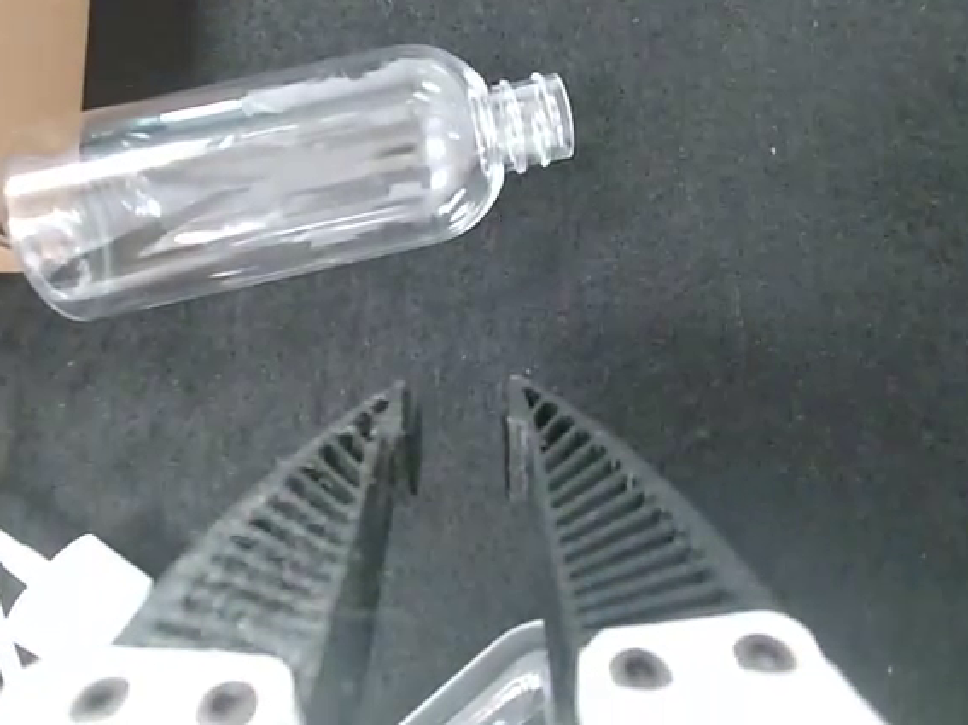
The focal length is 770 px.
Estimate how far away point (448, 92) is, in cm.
15.6
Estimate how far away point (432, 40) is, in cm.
19.8
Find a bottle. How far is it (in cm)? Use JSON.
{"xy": [279, 183], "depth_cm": 15.2}
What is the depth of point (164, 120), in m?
0.150
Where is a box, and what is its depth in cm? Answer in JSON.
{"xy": [16, 46], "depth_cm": 16.4}
